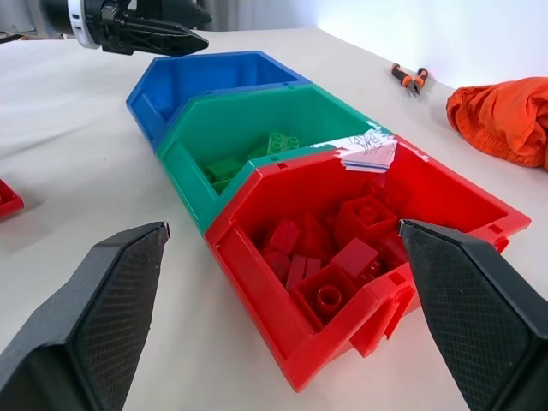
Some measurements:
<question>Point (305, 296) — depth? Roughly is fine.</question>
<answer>~0.19m</answer>
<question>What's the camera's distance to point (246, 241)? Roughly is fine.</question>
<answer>~0.22m</answer>
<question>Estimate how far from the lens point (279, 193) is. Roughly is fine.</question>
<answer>~0.24m</answer>
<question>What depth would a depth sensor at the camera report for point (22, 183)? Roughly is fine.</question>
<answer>~0.31m</answer>
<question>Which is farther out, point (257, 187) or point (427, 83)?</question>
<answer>point (427, 83)</answer>
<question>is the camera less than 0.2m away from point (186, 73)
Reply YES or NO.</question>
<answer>NO</answer>
